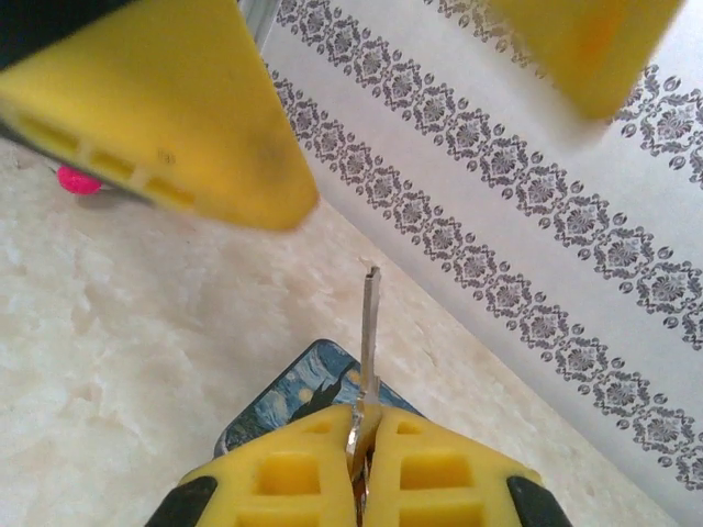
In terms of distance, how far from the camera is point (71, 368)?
0.299 metres

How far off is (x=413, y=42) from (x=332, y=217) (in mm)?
268

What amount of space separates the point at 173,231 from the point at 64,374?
0.655 feet

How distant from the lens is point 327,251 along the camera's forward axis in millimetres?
579

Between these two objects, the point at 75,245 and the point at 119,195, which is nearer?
the point at 75,245

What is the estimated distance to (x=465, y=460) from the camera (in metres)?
0.068

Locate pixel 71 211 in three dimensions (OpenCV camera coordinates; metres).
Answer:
(-0.266, -0.054, 0.407)

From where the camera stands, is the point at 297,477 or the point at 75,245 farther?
the point at 75,245

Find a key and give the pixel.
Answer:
[370, 318]

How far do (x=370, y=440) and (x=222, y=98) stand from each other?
0.078 meters

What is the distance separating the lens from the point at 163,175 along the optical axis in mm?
87

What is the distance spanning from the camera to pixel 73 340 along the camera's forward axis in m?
0.314

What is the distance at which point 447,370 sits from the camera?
0.514 metres

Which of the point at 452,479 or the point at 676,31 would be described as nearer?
the point at 452,479

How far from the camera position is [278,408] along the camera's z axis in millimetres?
268

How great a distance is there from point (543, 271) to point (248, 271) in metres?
0.369

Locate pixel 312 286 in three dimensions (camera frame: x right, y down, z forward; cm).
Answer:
(-4.6, 2.1, 50.8)

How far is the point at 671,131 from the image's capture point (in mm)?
458
